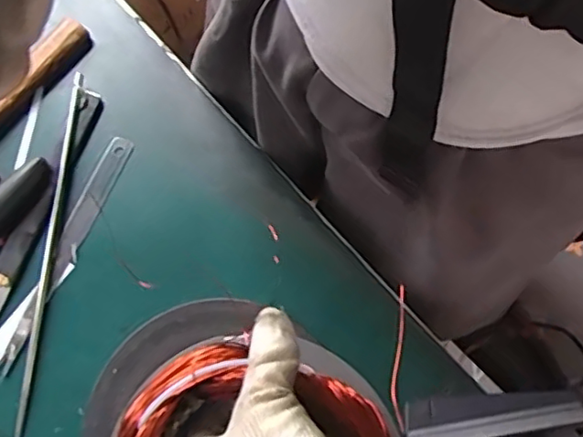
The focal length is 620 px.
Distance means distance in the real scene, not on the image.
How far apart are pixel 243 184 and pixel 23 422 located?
25.4cm

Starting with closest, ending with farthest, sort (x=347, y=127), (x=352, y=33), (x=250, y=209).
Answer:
(x=352, y=33) → (x=347, y=127) → (x=250, y=209)

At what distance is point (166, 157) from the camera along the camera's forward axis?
1.736ft

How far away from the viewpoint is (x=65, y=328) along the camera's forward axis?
0.48 metres

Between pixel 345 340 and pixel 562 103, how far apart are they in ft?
0.78

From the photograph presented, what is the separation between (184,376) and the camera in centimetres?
30.5

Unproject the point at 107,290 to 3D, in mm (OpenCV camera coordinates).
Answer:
(-148, 58, 492)

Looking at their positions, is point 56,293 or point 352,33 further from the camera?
point 56,293

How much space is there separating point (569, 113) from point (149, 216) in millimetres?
330

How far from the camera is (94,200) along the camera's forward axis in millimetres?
510

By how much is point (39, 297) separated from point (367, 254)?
0.28 metres

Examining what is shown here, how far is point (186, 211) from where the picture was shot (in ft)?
1.70

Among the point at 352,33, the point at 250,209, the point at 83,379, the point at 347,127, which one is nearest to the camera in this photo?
the point at 352,33

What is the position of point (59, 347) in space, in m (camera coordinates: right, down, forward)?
(-0.182, 0.101, 0.477)

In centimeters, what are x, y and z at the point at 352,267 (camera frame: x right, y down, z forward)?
(5.0, 4.0, 50.3)

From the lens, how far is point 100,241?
503 millimetres

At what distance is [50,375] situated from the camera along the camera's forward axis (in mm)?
472

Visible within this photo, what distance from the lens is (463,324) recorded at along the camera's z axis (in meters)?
0.59

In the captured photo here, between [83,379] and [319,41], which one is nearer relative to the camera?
[319,41]

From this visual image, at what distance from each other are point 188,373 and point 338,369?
0.08 m

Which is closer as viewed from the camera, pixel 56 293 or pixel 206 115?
pixel 56 293

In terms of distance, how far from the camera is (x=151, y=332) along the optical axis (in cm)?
47.0

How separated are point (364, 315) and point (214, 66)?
233mm
